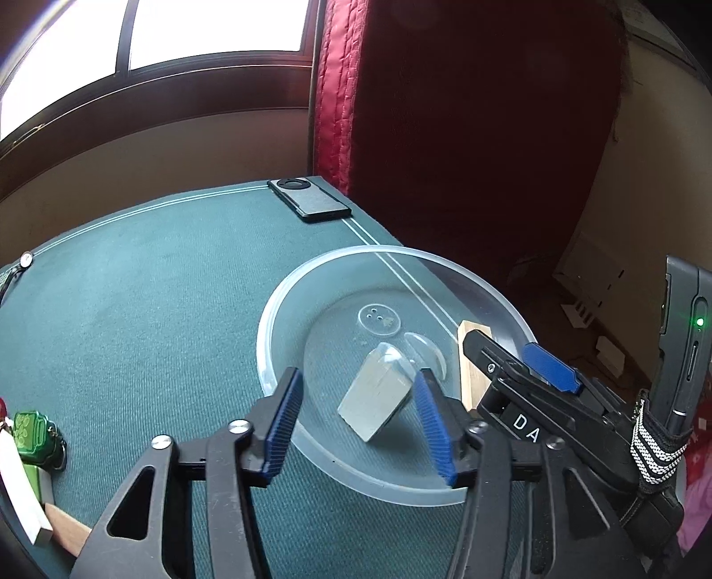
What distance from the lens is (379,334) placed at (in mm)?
224

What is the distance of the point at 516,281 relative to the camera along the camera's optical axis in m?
1.117

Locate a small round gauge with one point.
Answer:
(26, 259)

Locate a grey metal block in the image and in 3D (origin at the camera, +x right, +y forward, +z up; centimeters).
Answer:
(376,395), at (1.1, 14.5, -5.2)

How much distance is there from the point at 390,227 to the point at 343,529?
496 millimetres

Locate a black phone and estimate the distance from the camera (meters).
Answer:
(309, 199), 0.383 meters

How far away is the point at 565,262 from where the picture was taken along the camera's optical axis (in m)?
1.524

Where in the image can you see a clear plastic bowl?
[284,289]

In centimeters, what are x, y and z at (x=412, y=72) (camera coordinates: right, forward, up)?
(9.1, 32.6, 37.4)

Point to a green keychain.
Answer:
(30, 438)

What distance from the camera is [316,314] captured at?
22.8cm

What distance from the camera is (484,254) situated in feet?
2.574

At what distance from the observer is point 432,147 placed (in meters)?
0.444

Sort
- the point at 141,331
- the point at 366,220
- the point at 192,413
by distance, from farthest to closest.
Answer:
1. the point at 366,220
2. the point at 141,331
3. the point at 192,413

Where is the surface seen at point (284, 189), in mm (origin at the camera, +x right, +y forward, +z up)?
(-115, 404, 179)

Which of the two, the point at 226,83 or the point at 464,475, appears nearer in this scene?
the point at 464,475

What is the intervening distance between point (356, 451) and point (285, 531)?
2.69 inches

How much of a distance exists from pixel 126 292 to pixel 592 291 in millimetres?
2174

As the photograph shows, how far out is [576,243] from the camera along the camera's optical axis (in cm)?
140.2

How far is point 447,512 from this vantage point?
12.7cm

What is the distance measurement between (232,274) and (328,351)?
127 millimetres

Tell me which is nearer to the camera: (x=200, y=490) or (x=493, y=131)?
(x=200, y=490)
